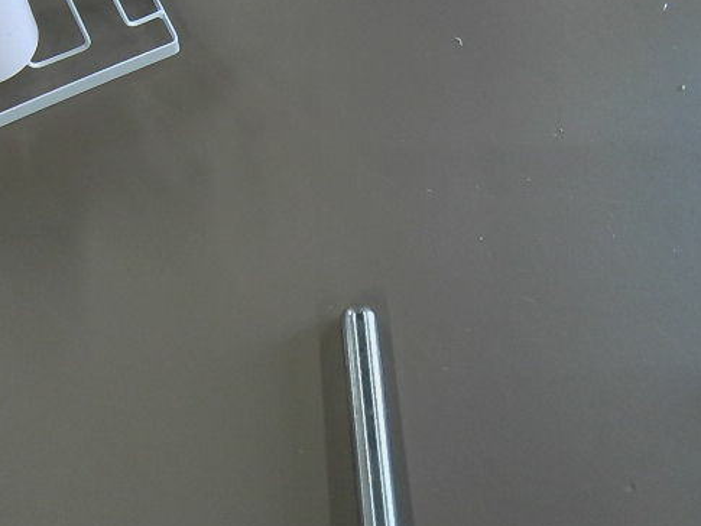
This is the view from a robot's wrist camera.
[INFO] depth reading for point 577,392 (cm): 46.2
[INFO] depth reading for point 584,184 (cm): 50.0
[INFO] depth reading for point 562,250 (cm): 48.5
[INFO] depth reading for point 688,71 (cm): 53.6
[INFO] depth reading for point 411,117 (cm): 49.3
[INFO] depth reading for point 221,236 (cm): 45.2
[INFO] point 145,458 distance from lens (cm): 41.1
